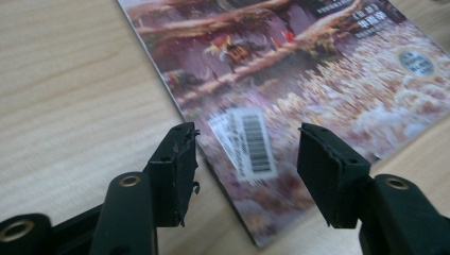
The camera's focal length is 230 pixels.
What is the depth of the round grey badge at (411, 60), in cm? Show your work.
True size: about 2.7 cm
Edge pixels: (400, 54), (433, 72)
Size in the image = sqrt((433 - 400)^2 + (72 - 54)^2) = 38 px
Distance = focal length * true size / size in the image = 230 * 2.7 / 38 = 16.3 cm
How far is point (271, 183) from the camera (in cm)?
11.7
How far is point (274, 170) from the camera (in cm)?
12.1
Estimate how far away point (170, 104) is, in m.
0.131
